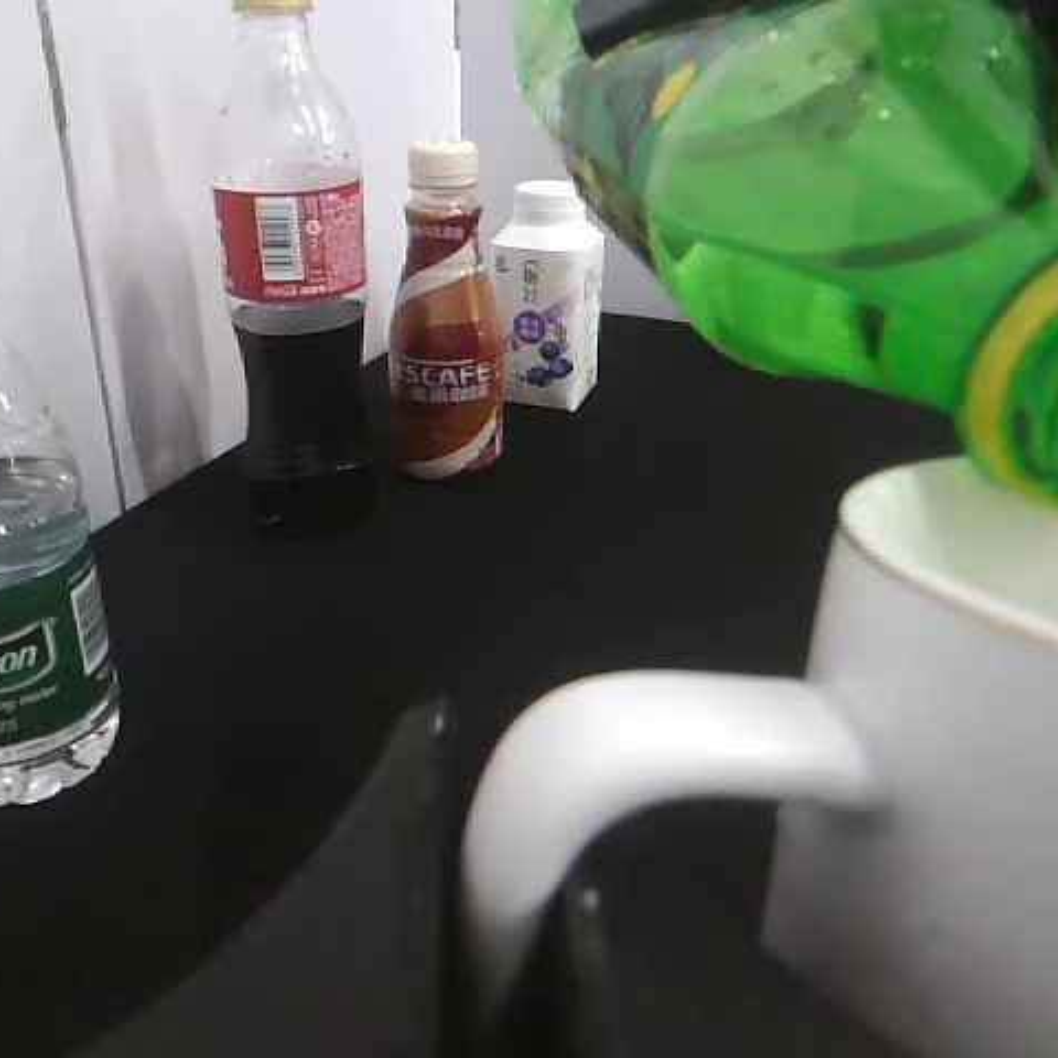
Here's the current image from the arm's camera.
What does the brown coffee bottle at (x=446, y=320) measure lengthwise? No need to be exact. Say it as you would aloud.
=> Sixteen centimetres.
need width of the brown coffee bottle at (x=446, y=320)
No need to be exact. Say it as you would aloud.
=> Five centimetres.
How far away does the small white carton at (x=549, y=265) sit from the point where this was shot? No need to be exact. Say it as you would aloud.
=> Sixty-two centimetres.
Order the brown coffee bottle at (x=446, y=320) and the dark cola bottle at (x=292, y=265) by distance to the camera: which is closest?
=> The dark cola bottle.
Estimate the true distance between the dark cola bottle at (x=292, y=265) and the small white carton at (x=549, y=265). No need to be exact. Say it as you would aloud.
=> Twenty-one centimetres.
